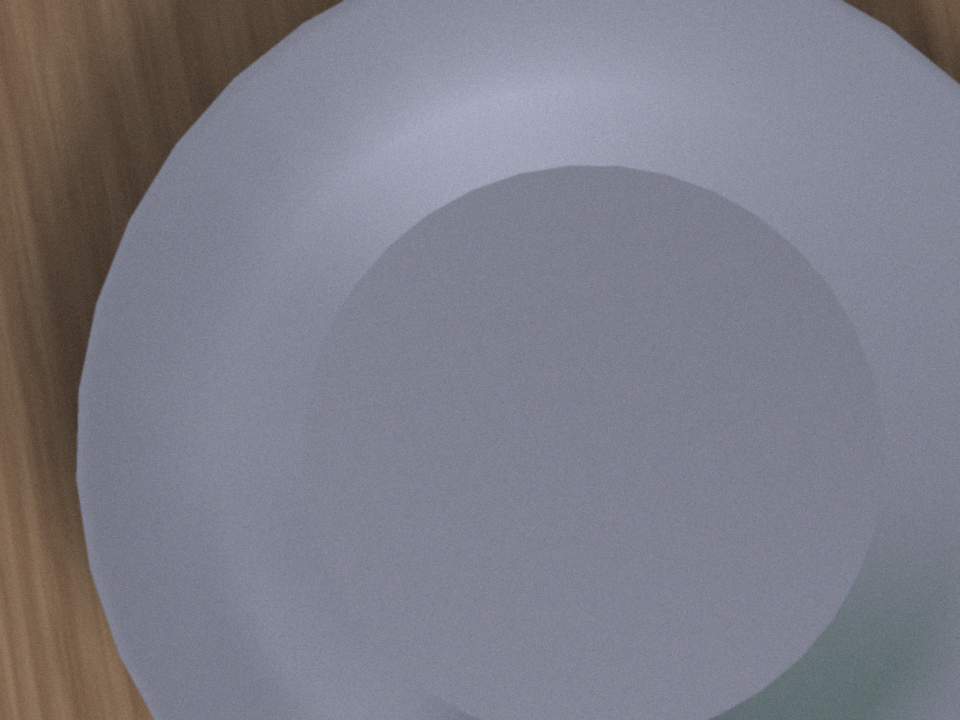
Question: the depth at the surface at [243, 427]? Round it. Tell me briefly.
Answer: 78 cm or so.

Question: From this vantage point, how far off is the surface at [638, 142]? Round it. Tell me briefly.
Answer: 79 cm from the camera.

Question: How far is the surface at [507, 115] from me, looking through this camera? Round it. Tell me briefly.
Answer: About 79 cm from the camera.

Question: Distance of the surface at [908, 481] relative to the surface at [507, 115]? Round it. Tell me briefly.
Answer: Around 13 cm, point to point.

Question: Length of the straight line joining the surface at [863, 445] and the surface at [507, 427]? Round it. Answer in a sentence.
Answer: They're about 8 cm apart.

